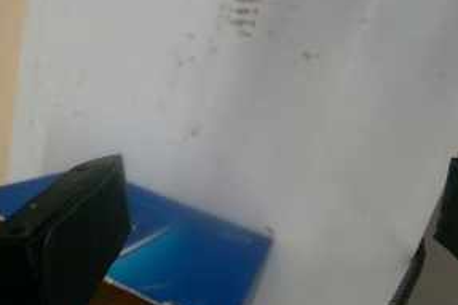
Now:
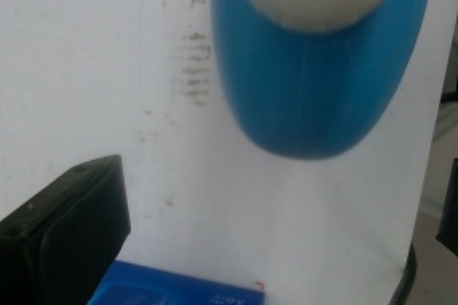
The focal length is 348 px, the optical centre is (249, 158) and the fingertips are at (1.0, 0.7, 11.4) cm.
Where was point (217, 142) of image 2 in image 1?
[255, 77]
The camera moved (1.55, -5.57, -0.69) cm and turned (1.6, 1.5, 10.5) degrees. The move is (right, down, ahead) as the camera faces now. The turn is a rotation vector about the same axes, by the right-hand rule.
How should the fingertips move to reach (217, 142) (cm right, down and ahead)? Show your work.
Same point in image 1: (255, 77)
Lens distortion: small
Corrected for the turn = (255, 77) rotated by (-1.6, -1.5, -10.5) degrees = (232, 88)
Parallax in y = 88 - 142 = -54 px
Pixels from centre = 88 - 158 = -70 px
Depth = (focal length * move down - pixels from centre * move ahead) / parallax = (348 * (-5.57) - (-70) * (-0.69)) / (-54) = (-1938.36 - 48.3) / (-54) = -1986.66 / (-54) = 36.8 cm
Right of the camera = (x - centre x) * depth / focal length = (217 - 249) * 36.8 / 348 = -3.4 cm
Down from the camera = (y - centre y) * depth / focal length = (142 - 158) * 36.8 / 348 = -1.7 cm
From the fingertips = (right, down, depth) - fingertips = (-3.4, -1.7, 36.8) - (1.0, 0.7, 11.4) = (-4.4, -2.4, 25.4) cm
Would the fingertips close on that exact spot? no
